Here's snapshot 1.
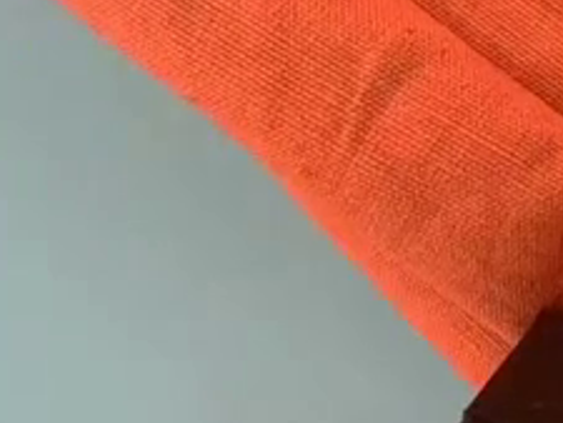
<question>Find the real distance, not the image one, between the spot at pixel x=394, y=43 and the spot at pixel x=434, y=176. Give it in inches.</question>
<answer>1</answer>
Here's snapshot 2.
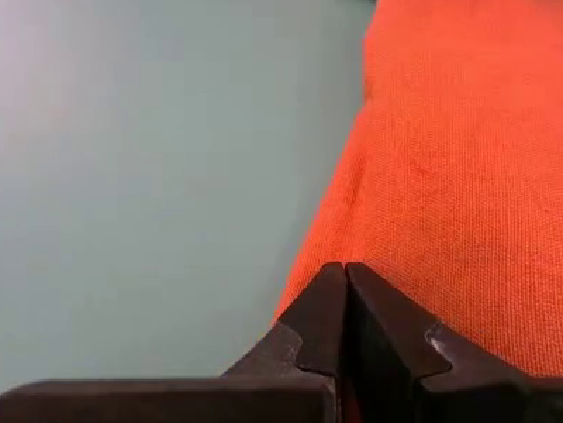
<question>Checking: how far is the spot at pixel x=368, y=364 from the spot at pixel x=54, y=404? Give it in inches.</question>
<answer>2</answer>
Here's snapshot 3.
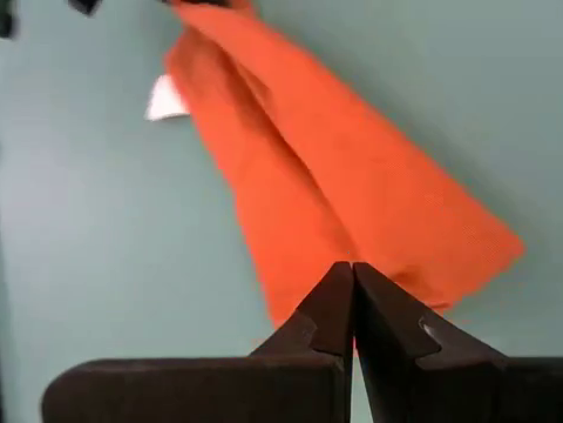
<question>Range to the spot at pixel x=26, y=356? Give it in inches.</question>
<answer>15</answer>
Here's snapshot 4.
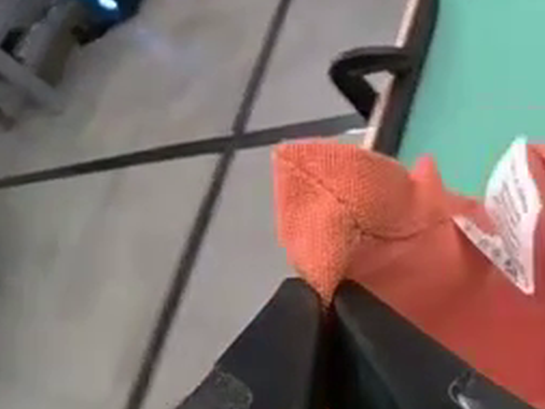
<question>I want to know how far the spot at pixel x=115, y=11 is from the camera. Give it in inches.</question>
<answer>138</answer>
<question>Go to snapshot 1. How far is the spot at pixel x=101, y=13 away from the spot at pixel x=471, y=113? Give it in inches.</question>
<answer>3</answer>
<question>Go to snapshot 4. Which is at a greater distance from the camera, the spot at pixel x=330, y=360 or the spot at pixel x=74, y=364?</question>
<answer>spot at pixel x=74, y=364</answer>
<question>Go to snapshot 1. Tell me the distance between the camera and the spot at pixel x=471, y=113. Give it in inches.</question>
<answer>5</answer>
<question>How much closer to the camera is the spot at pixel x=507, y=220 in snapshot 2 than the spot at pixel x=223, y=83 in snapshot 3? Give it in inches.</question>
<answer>5</answer>
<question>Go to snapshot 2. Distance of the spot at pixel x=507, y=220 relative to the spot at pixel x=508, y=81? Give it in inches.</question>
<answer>2</answer>
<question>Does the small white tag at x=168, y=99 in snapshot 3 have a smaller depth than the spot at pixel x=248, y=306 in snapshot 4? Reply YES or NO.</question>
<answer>YES</answer>
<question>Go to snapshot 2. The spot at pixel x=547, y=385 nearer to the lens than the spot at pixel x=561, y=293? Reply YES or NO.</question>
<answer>YES</answer>
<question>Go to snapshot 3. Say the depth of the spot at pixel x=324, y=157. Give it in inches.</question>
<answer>8</answer>
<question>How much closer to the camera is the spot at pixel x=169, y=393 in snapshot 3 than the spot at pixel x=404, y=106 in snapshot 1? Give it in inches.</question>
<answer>3</answer>
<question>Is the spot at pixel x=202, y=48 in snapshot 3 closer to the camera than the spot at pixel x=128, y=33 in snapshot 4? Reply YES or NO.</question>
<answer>YES</answer>
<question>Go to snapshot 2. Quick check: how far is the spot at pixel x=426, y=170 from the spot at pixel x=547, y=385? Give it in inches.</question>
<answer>4</answer>
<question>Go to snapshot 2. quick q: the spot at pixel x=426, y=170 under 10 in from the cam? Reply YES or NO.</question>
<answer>YES</answer>
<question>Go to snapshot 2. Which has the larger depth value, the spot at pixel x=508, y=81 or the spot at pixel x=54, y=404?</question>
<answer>spot at pixel x=508, y=81</answer>
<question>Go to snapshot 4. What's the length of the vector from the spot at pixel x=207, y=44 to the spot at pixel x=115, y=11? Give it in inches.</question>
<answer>33</answer>
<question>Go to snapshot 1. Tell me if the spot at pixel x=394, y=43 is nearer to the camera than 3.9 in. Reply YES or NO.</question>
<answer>NO</answer>
